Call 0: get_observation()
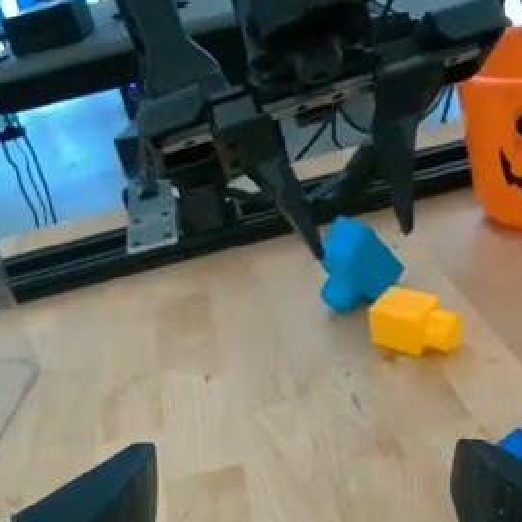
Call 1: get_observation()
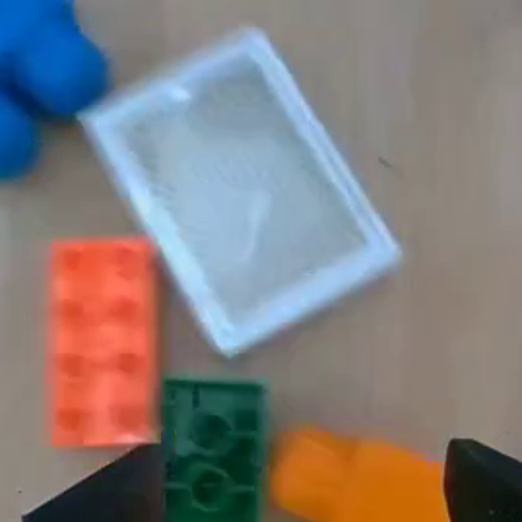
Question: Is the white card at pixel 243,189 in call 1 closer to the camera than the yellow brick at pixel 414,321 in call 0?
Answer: Yes.

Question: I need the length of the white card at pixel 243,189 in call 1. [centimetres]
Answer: 9.3 centimetres.

